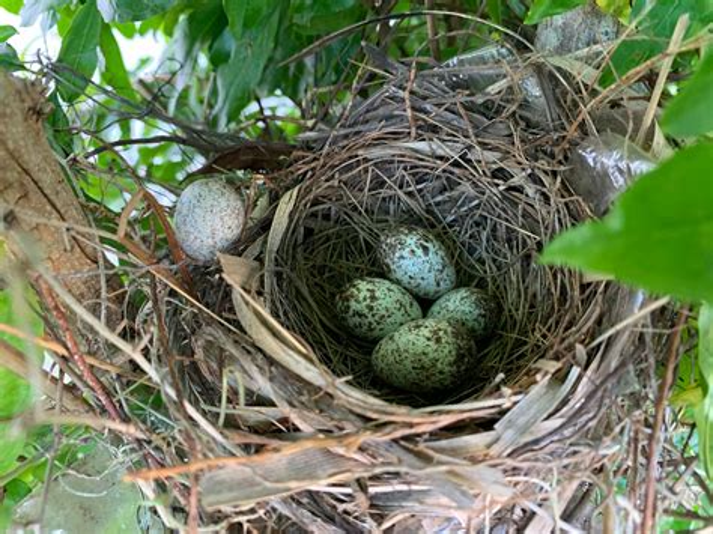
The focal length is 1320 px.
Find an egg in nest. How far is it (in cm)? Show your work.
Location: (424, 355)
Edge pixels: (372, 364), (474, 348)
Apparent span = sqrt((474 - 372)**2 + (364 - 348)**2) = 103 px
Actual span ~ 2.6 cm
Depth = focal length * actual span / apparent span = 1320 * 2.6 / 103 = 33.3 cm
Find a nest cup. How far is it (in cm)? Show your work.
Location: (447, 199)
Edge pixels: (291, 193), (600, 286)
Apparent span = sqrt((600 - 291)**2 + (286 - 193)**2) = 323 px
Actual span ~ 8.5 cm
Depth = focal length * actual span / apparent span = 1320 * 8.5 / 323 = 34.7 cm
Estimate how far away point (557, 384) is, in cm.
28.3
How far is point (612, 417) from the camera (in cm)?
27.6
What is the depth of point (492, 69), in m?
0.33
